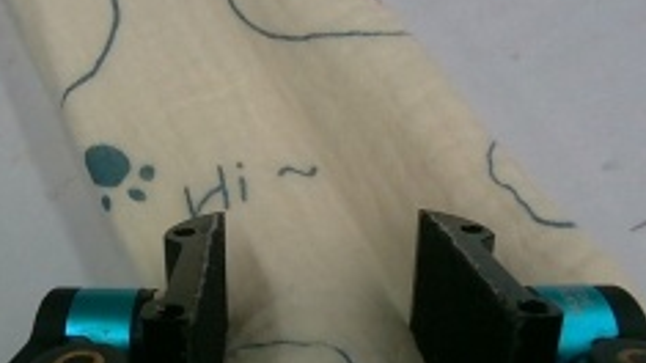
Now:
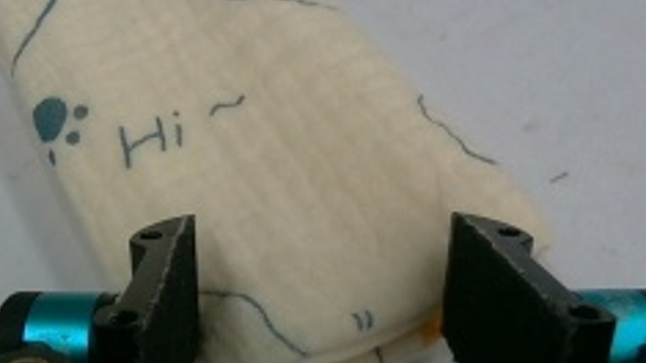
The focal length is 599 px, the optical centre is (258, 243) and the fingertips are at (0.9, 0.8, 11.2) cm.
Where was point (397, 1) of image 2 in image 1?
[465, 13]
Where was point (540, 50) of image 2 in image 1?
[622, 77]
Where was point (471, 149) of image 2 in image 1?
[543, 192]
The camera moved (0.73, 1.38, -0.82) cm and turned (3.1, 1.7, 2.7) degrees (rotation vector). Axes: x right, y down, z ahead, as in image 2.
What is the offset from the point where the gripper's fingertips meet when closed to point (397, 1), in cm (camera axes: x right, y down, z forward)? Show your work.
Same point in image 1: (465, 13)
Lens distortion: small
Without the rotation = (465, 13) rotated by (-3.1, -1.7, -2.7) degrees = (432, 43)
Parallax in y = 43 - 1 = 42 px
Pixels from centre = 43 - 243 = -200 px
Depth = (focal length · move down - pixels from centre · move ahead) / parallax = (599 · 1.38 - (-200) · (-0.82)) / 42 = (826.62 - 164) / 42 = 662.62 / 42 = 15.8 cm
Right of the camera = (x - centre x) · depth / focal length = (397 - 258) · 15.8 / 599 = 3.7 cm
Down from the camera = (y - centre y) · depth / focal length = (1 - 243) · 15.8 / 599 = -6.4 cm
From the fingertips = (right, down, depth) - fingertips = (3.7, -6.4, 15.8) - (0.9, 0.8, 11.2) = (2.8, -7.2, 4.6) cm
Between the fingers? no
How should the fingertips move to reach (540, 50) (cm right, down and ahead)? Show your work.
Same point in image 1: (622, 77)
Lens distortion: small
Without the rotation = (622, 77) rotated by (-3.1, -1.7, -2.7) degrees = (586, 98)
Parallax in y = 98 - 50 = 48 px
Pixels from centre = 98 - 243 = -145 px
Depth = (focal length · move down - pixels from centre · move ahead) / parallax = (599 · 1.38 - (-145) · (-0.82)) / 48 = (826.62 - 118.9) / 48 = 707.72 / 48 = 14.7 cm
Right of the camera = (x - centre x) · depth / focal length = (540 - 258) · 14.7 / 599 = 6.9 cm
Down from the camera = (y - centre y) · depth / focal length = (50 - 243) · 14.7 / 599 = -4.7 cm
From the fingertips = (right, down, depth) - fingertips = (6.9, -4.7, 14.7) - (0.9, 0.8, 11.2) = (6.0, -5.5, 3.5) cm
Between the fingers? no
